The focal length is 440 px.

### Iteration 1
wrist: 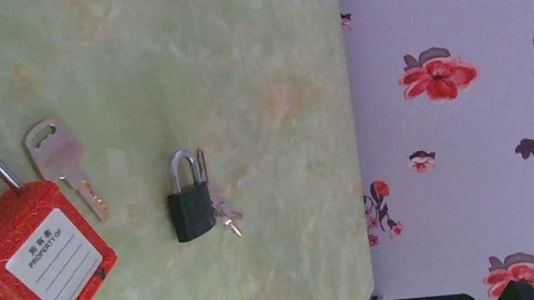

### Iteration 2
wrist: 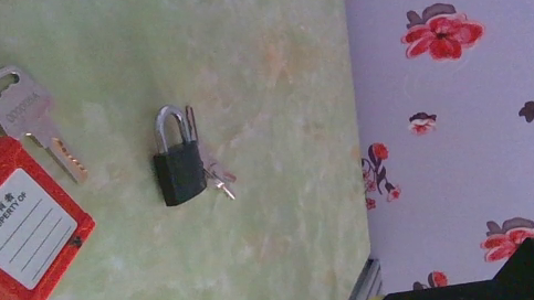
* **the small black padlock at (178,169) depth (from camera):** 9.0 in
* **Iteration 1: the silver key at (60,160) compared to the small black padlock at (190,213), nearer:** the silver key
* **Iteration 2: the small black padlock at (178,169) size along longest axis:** 2.0 in
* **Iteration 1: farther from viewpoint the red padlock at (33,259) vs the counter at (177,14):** the counter
